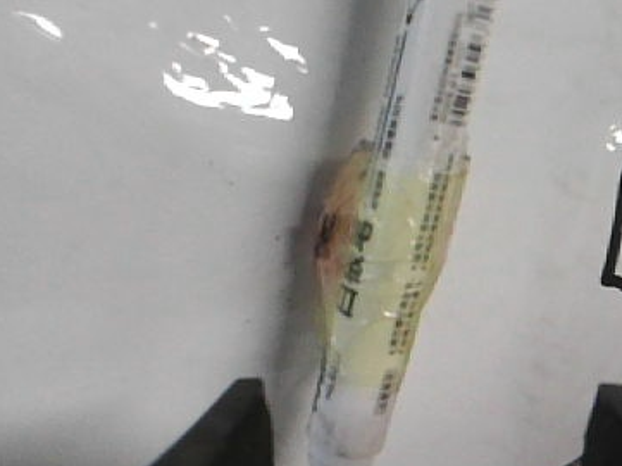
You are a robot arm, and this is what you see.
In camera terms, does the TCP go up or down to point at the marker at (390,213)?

Looks like up.

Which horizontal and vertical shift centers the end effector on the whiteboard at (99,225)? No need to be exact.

Move the gripper 6 cm left and 2 cm up.

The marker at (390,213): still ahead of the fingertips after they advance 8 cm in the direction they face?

no

